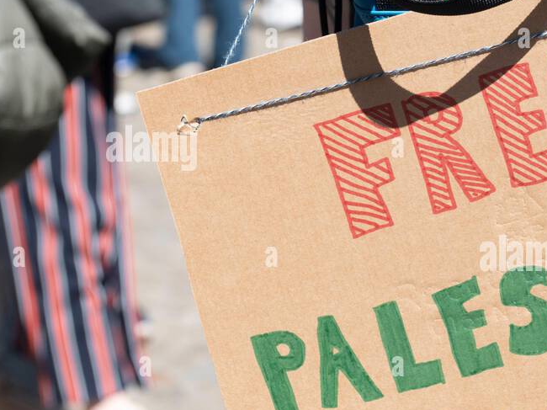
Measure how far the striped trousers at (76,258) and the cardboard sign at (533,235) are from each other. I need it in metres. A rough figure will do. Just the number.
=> 1.5
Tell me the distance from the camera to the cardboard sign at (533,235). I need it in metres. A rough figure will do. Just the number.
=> 1.3
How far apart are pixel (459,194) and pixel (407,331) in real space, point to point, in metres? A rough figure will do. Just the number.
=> 0.1
